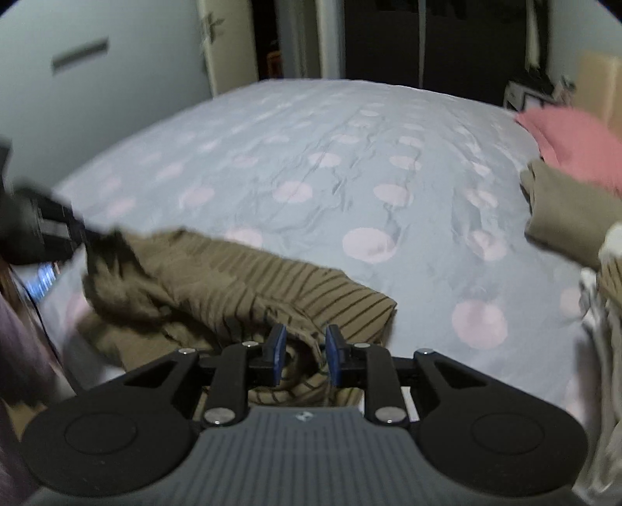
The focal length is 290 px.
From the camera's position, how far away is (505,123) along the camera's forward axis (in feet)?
2.859

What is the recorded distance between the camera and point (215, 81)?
5.975ft

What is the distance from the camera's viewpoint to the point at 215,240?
1.113ft

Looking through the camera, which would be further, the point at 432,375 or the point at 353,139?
the point at 353,139

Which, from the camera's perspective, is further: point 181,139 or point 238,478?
point 181,139

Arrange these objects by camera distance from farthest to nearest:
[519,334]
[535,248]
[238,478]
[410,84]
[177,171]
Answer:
[410,84] → [177,171] → [535,248] → [519,334] → [238,478]

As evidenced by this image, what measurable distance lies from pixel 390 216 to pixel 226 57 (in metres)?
2.230

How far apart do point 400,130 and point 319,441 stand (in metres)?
0.816

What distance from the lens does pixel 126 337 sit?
259 millimetres

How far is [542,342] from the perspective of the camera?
9.58 inches

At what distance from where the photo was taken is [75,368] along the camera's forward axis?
10.19 inches

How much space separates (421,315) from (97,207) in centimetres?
66.5

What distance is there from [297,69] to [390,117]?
284.8 cm

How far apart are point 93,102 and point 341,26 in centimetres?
190.8

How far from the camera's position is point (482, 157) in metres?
0.595

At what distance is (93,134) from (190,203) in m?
1.497

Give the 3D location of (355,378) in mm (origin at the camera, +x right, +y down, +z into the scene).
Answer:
(16, 38, 89)

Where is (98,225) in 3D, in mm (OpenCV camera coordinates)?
(-412, -75, 468)

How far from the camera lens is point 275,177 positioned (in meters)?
0.530

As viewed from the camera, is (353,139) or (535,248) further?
(353,139)

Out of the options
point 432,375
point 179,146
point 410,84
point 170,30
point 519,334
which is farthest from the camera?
point 410,84

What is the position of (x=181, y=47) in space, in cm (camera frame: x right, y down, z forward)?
(-89.2, -154.0, 151.6)

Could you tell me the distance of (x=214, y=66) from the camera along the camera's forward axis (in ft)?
5.704
